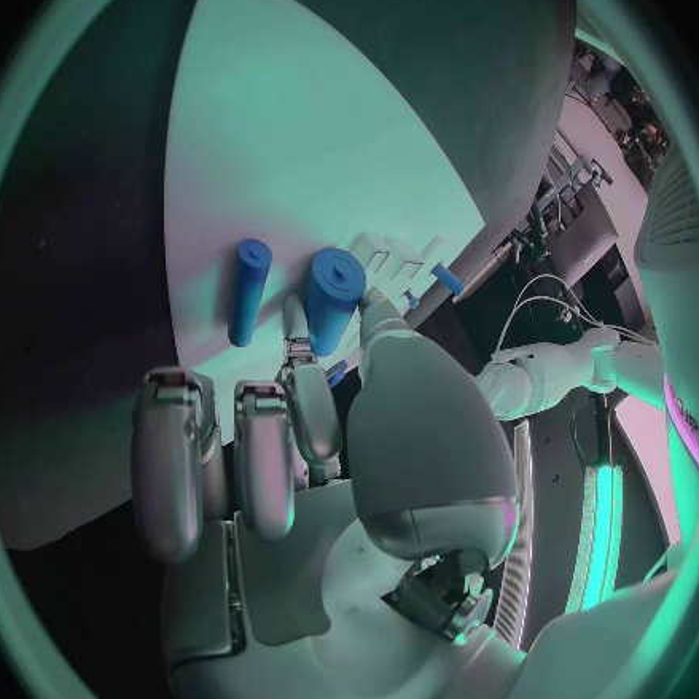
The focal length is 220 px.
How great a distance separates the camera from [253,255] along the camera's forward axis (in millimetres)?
75

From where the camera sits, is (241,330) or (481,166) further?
(481,166)

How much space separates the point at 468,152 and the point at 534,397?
372 millimetres

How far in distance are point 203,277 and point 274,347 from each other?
9.8 centimetres

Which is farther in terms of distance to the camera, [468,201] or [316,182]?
[468,201]

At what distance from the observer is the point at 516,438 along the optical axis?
2.36 m

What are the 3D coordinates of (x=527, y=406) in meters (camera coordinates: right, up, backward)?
(0.335, -0.083, -0.315)

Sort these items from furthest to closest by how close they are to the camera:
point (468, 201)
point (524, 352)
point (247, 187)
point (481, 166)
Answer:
point (524, 352) → point (468, 201) → point (481, 166) → point (247, 187)

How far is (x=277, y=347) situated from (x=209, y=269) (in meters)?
0.10

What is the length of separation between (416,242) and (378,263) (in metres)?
0.07

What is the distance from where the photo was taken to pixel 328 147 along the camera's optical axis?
0.228 ft

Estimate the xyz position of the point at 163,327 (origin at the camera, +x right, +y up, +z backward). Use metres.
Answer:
(-0.090, 0.010, -0.080)

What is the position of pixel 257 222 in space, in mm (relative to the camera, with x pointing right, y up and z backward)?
(-37, 41, -76)

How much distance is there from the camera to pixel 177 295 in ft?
0.23

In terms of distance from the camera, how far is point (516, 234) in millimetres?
631

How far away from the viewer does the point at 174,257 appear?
60 mm

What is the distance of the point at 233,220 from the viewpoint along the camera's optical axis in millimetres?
68

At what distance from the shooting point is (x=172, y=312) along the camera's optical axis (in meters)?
0.07

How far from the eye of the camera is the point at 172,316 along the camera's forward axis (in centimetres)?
7.6

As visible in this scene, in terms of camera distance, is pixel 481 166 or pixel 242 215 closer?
pixel 242 215

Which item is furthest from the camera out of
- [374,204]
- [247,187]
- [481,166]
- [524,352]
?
[524,352]

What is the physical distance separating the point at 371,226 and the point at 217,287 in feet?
0.31

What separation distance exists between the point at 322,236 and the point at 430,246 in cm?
14.5
